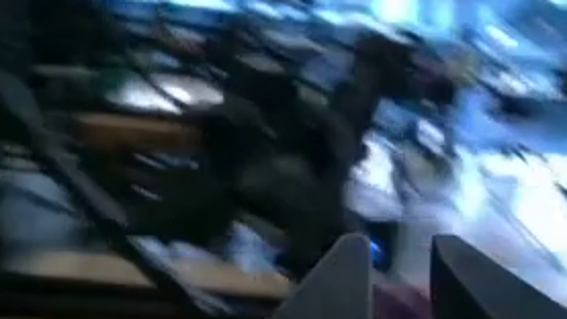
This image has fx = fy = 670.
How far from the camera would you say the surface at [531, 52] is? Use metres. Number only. 4.55
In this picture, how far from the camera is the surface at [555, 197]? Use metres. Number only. 4.45
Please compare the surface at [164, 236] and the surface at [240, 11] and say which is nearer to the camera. surface at [164, 236]
